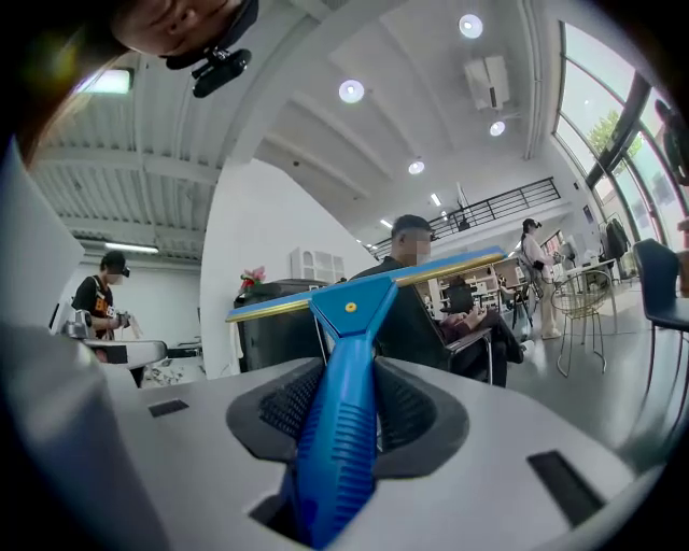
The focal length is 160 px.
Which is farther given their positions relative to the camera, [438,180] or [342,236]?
[438,180]

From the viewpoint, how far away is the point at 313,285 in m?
1.091

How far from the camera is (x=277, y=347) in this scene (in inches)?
33.21

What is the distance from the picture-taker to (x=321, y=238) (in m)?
3.239

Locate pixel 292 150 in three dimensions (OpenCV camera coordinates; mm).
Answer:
(-1707, -4043, 4273)

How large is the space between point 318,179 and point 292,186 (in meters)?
3.206

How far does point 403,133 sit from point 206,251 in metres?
6.257

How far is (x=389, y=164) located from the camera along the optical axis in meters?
5.381

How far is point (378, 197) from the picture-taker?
6.565m

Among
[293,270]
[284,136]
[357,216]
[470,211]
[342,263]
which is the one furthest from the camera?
[357,216]

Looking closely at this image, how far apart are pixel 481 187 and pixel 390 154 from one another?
3.447m

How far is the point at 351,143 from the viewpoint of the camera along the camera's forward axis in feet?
14.728

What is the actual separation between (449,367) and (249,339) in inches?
42.28

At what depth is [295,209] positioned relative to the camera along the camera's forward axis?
2924mm

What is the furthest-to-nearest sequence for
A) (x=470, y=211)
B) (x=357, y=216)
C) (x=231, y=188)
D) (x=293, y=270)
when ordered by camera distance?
(x=357, y=216)
(x=470, y=211)
(x=293, y=270)
(x=231, y=188)

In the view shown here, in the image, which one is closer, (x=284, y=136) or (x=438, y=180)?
(x=284, y=136)

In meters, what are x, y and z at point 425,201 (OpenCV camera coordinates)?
(3.299, -3.129, 6.013)

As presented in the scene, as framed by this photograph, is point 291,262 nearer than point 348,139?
Yes

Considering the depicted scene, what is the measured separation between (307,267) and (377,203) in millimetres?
5520

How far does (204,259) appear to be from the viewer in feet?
3.351

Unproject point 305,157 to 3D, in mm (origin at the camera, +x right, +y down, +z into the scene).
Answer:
(-1347, -3953, 4598)

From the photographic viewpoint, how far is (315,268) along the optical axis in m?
2.715

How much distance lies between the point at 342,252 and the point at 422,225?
9.512 ft
